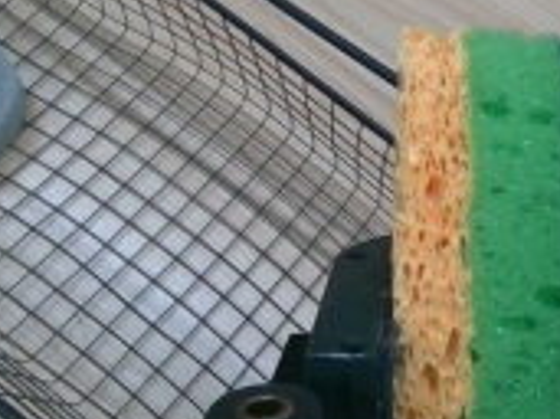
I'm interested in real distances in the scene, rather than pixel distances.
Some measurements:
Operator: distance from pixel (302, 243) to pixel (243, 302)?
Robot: about 3.6 cm
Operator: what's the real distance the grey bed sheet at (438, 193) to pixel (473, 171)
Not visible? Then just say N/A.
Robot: N/A
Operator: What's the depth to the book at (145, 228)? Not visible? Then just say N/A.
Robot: N/A
